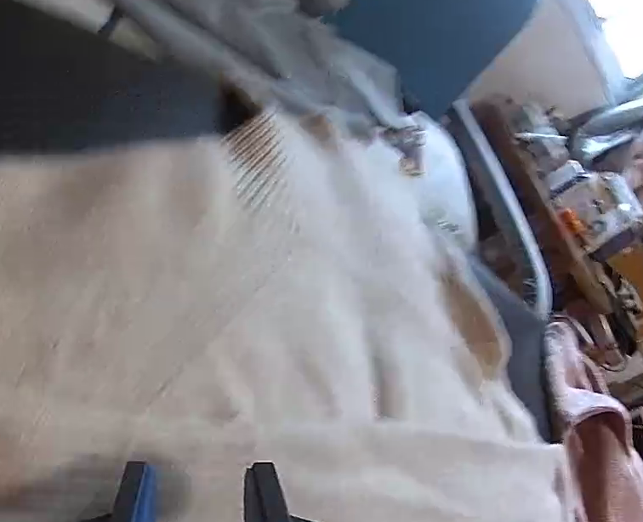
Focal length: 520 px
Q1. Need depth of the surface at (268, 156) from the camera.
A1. about 24.8 cm

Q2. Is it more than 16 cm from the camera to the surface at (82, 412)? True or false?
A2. false

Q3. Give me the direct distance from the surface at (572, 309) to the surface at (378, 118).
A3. about 113.5 cm

